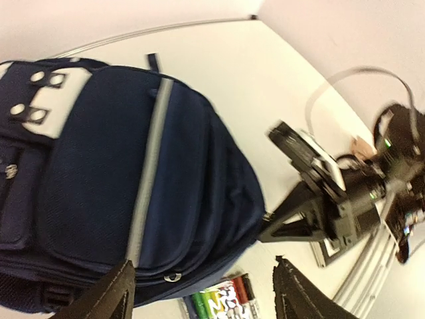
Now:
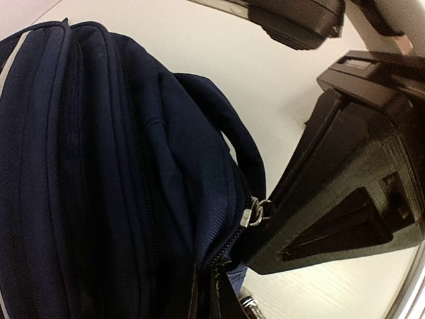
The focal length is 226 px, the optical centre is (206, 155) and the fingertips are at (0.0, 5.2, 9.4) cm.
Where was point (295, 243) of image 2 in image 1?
[278, 231]
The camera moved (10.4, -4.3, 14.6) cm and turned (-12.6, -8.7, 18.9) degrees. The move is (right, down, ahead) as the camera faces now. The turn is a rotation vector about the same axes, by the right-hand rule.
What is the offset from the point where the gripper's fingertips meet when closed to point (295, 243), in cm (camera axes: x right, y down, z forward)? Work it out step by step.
Same point in image 1: (278, 231)
Lens distortion: large, but it has little effect on this depth
With the camera's turn undone = (278, 231) rotated by (12.6, 8.7, -18.9) degrees = (328, 149)
Disparity in y = 149 - 243 = -94 px
Pixels from centre = 149 - 155 = -6 px
Depth = (focal length * move down - pixels from centre * move ahead) / disparity = (226 * (-4.3) - (-6) * 14.6) / (-94) = (-971.8 - (-87.6)) / (-94) = -884.2 / (-94) = 9.4 cm
Right of the camera ≈ 4.1 cm
Down from the camera ≈ 4.1 cm
Offset = (right, down, depth) - fingertips = (4.1, 4.1, 9.4) - (0.0, 5.2, 9.4) = (4.1, -1.1, 0.0) cm
Would closing now pinch that exact spot? maybe
